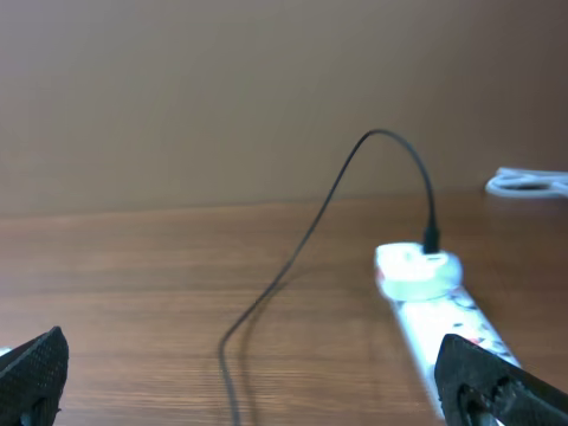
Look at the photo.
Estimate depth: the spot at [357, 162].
around 24.2 in
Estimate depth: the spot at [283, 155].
around 23.9 in
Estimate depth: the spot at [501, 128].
around 23.3 in
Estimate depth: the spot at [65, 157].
around 23.9 in
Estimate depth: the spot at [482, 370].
around 3.2 in
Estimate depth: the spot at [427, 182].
around 24.3 in
